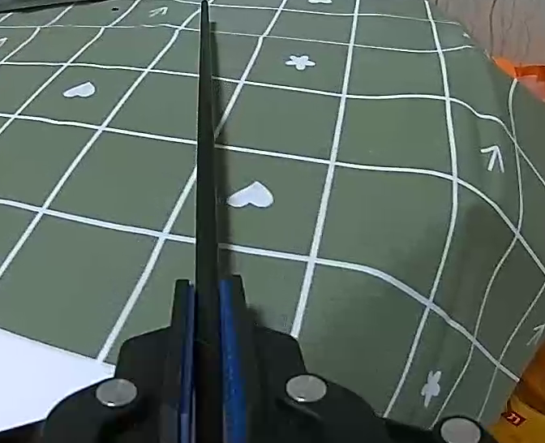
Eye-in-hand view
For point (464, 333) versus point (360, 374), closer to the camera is point (360, 374).
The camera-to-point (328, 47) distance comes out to 255 millimeters.
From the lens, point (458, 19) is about 676 millimeters away.
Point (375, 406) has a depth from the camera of 148 millimeters.
